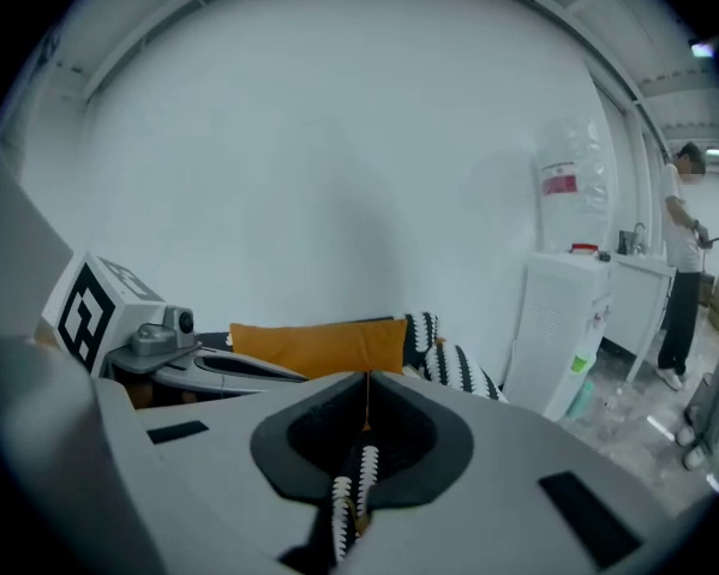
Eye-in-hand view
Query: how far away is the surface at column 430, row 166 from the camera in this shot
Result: 50.6 centimeters
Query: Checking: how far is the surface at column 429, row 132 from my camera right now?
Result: 46.8 centimeters
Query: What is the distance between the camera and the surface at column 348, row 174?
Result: 52.4 centimeters
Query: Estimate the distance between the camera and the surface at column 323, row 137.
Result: 48.4 centimeters
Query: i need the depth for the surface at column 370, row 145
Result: 49.2 centimeters
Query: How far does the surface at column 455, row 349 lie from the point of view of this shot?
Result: 54.0 centimeters
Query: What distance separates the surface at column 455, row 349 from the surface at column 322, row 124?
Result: 87.0 centimeters
